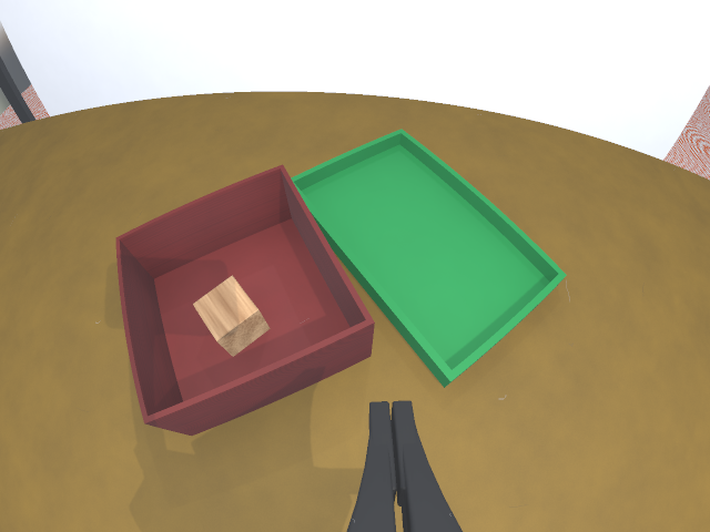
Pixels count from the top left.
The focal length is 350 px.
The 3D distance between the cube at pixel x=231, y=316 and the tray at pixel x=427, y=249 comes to 14.4 cm.
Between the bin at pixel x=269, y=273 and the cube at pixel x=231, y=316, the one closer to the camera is the cube.
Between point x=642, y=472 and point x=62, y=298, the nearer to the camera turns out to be point x=642, y=472.
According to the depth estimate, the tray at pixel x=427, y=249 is 25.2 cm from the camera.
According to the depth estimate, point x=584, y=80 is 54.0 cm from the camera.
